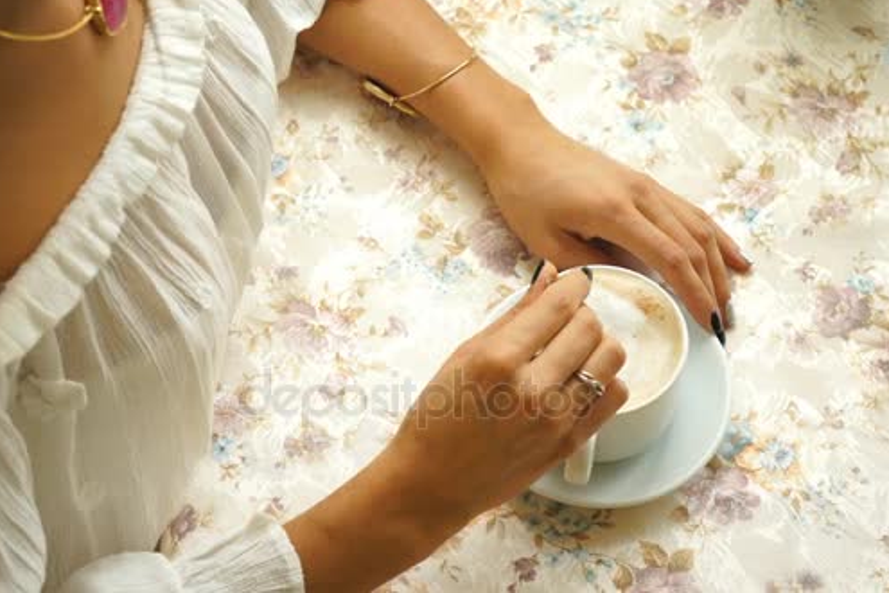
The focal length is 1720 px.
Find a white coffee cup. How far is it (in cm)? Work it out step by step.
Pixel: (636, 367)
Endpoints: (620, 459), (647, 277)
Span in pixels = sqrt((647 - 620)**2 + (459 - 277)**2) = 184 px
True span ~ 9.6 cm
Distance from the camera = focal length * true span / span in pixels = 1720 * 9.6 / 184 = 89.7 cm
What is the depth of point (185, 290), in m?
0.818
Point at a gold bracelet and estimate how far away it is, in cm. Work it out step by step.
Pixel: (406, 97)
Endpoints: (378, 99), (478, 58)
Span in pixels = sqrt((478 - 378)**2 + (99 - 58)**2) = 108 px
True span ~ 6.6 cm
Distance from the camera = focal length * true span / span in pixels = 1720 * 6.6 / 108 = 105.1 cm
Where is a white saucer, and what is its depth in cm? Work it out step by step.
Pixel: (665, 450)
Endpoints: (579, 505), (726, 372)
Span in pixels = sqrt((726 - 579)**2 + (505 - 372)**2) = 198 px
True span ~ 10.5 cm
Distance from the camera = focal length * true span / span in pixels = 1720 * 10.5 / 198 = 91.2 cm
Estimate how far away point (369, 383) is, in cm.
94.6
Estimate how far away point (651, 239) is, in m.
0.946
